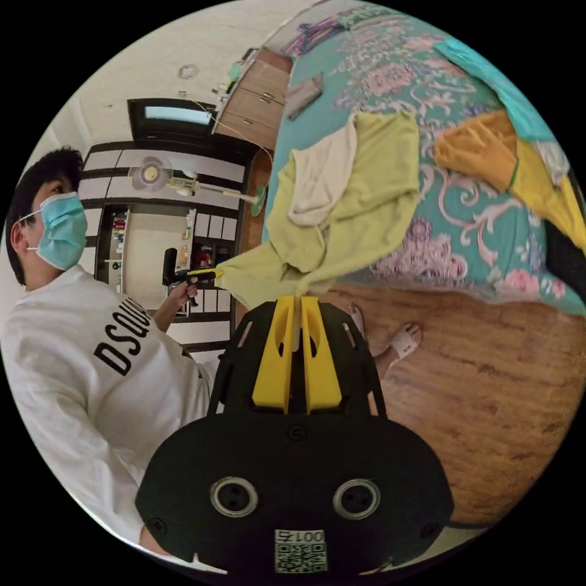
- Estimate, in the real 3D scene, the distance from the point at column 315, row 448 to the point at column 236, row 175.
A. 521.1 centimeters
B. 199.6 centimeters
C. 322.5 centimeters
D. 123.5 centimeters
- C
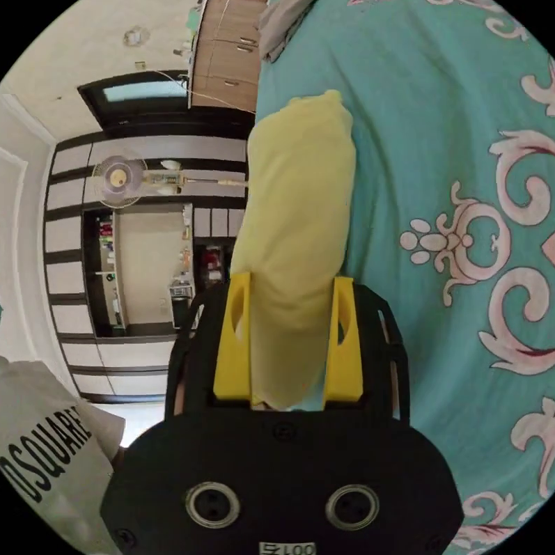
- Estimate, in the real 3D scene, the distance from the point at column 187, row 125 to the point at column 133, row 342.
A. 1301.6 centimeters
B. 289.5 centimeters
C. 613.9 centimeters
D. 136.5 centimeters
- B
